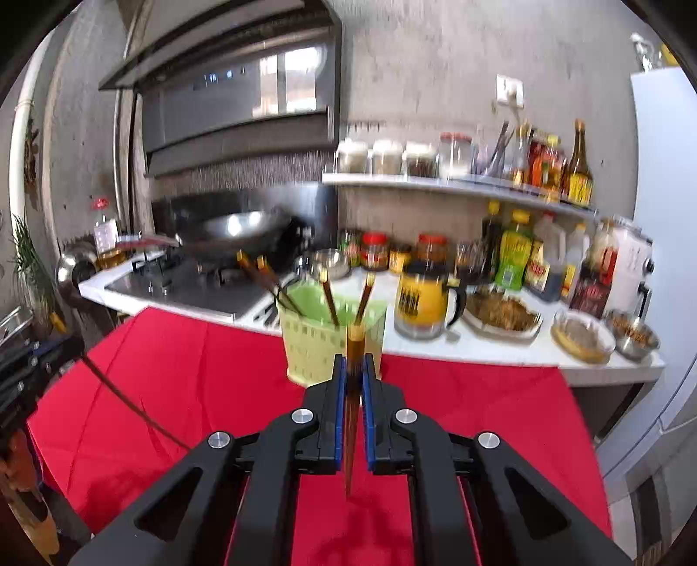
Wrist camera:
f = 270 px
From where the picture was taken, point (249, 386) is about 15.2 in away.
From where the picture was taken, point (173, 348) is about 17.6 in away.
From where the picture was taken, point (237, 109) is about 26.1 in away.
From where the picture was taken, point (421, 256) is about 29.5 in away.
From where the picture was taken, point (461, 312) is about 17.8 in away.
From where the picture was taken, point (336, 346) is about 12.9 in away.
